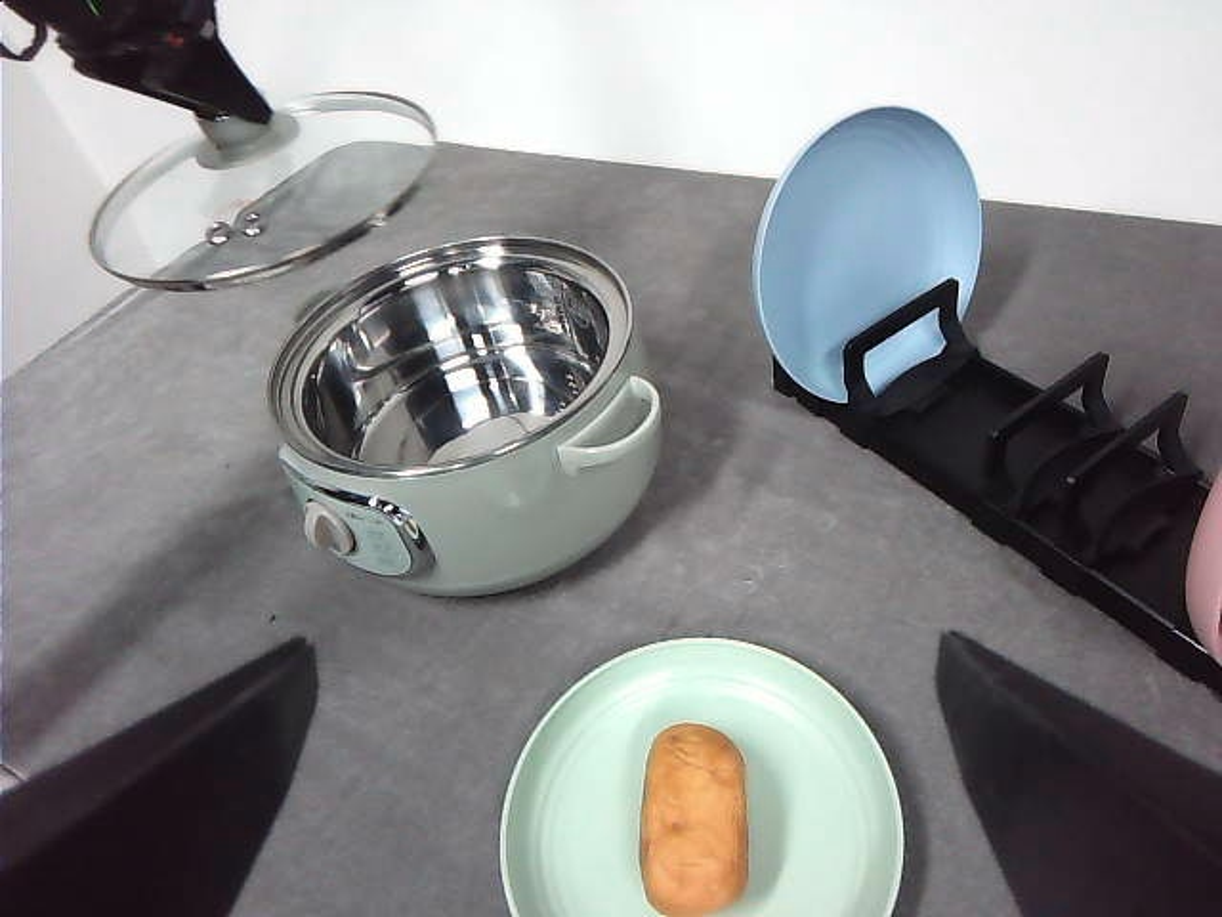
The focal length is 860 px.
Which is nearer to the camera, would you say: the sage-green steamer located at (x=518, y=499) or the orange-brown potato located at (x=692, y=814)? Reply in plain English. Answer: Out of the sage-green steamer located at (x=518, y=499) and the orange-brown potato located at (x=692, y=814), closest to the camera is the orange-brown potato.
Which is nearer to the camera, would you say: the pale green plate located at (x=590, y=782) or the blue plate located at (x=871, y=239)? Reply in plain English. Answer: Out of the pale green plate located at (x=590, y=782) and the blue plate located at (x=871, y=239), closest to the camera is the pale green plate.
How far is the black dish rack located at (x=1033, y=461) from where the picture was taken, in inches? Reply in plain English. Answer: The z-distance from the camera to the black dish rack located at (x=1033, y=461) is 22.2 in.
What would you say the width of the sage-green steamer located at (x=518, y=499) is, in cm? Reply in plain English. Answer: For the sage-green steamer located at (x=518, y=499), the width is 22.1 cm.
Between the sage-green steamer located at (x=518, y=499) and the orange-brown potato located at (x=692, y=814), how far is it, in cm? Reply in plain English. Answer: Straight-line distance, the orange-brown potato located at (x=692, y=814) to the sage-green steamer located at (x=518, y=499): 19.5 cm.
